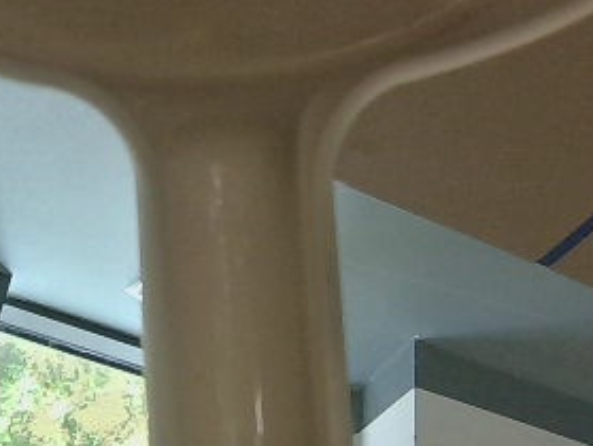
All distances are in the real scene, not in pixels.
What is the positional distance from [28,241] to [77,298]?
0.641ft

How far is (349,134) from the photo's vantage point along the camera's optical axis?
0.58 metres

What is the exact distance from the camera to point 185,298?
0.468 ft

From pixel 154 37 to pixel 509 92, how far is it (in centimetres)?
38.3

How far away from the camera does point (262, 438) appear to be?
0.451ft

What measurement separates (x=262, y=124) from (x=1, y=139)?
1.62 meters

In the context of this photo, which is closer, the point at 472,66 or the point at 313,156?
the point at 313,156

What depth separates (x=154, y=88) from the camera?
0.16m

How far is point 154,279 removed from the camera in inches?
5.71

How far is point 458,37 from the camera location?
17.2 cm

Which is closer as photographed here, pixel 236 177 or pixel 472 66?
pixel 236 177

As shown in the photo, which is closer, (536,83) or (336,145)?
(336,145)

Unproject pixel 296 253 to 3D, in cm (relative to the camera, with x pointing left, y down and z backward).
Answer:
(0.0, 0.5, -14.6)

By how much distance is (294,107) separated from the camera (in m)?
0.15

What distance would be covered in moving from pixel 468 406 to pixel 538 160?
4.965ft

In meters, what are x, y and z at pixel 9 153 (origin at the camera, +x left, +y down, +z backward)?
(0.506, -0.124, -1.710)

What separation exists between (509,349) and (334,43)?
1.89m

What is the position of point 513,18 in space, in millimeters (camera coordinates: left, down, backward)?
(-36, -34, -173)

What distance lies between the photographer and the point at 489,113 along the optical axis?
0.56 m

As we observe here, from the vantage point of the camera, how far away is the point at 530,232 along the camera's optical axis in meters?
0.63

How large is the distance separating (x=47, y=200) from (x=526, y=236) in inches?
51.64
